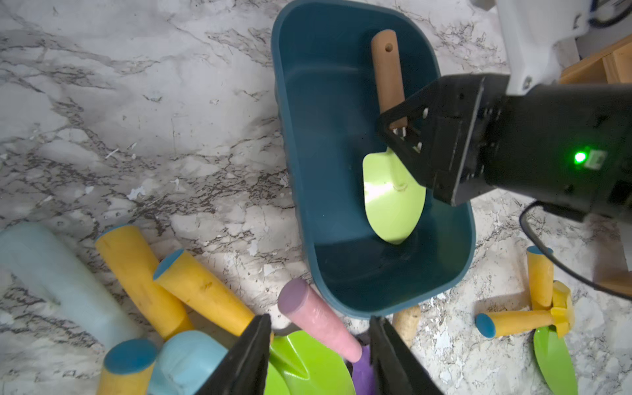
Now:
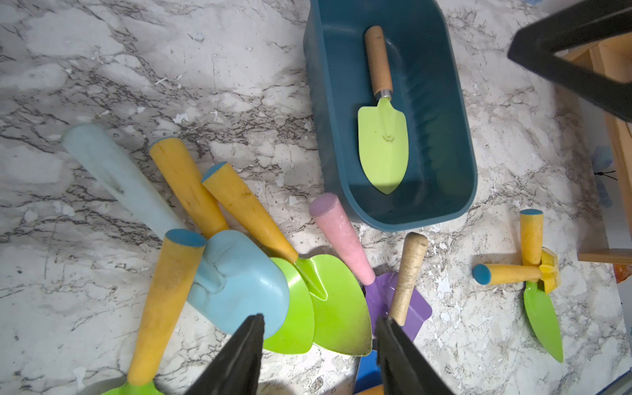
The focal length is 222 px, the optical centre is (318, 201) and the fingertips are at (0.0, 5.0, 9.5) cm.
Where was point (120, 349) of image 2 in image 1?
out of view
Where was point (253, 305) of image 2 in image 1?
out of view
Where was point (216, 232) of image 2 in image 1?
[172, 335]
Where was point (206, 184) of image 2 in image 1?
[159, 281]
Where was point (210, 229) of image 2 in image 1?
[165, 332]
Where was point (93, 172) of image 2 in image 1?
[26, 282]
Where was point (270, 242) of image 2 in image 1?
[237, 330]
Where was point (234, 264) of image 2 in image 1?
[193, 372]
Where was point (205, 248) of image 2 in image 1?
[156, 362]
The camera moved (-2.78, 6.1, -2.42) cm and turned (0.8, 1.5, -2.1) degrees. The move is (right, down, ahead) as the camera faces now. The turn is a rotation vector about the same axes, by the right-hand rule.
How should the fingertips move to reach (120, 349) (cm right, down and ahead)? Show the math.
Same point in image 1: out of view, so can't triangulate
Depth by eye ≈ 16.7 cm
Right of the camera ≈ -15.0 cm
Down from the camera ≈ 10.5 cm
From the fingertips = (right, down, depth) − fingertips = (-15.0, 10.5, 16.7) − (0.0, 5.0, 9.5) = (-15.0, 5.5, 7.2) cm
Between the fingers? no
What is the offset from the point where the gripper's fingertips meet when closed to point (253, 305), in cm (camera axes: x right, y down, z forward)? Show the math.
Same point in image 1: out of view, so can't triangulate
Depth by eye ≈ 17.4 cm
Right of the camera ≈ -5.1 cm
Down from the camera ≈ 7.7 cm
From the fingertips = (right, down, depth) − fingertips = (-5.1, 7.7, 17.4) − (0.0, 5.0, 9.5) = (-5.1, 2.7, 7.9) cm
Between the fingers? no
